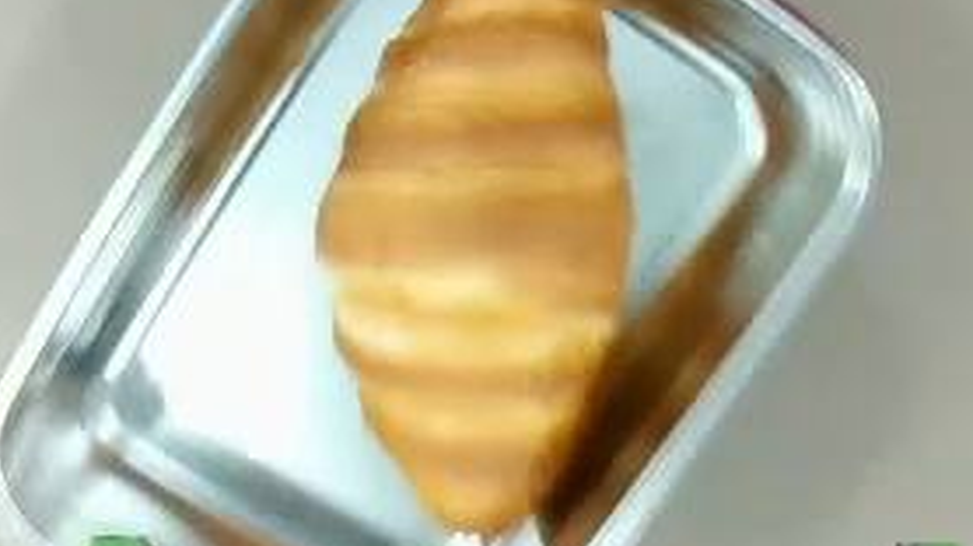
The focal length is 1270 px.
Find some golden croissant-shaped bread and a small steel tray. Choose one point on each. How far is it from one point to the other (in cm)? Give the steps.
Golden croissant-shaped bread: at (477, 197), depth ~ 25.5 cm
Small steel tray: at (173, 404), depth ~ 30.2 cm
Offset in the image plane ~ 9.3 cm
Depth offset = 30.2 - 25.5 = 4.7 cm
Straight-line distance = sqrt(offset in the image plane**2 + depth offset**2) = sqrt(9.3**2 + 4.7**2) = 10.4 cm
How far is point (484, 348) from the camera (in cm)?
26.2
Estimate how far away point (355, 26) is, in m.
0.288
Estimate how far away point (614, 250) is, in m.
0.268
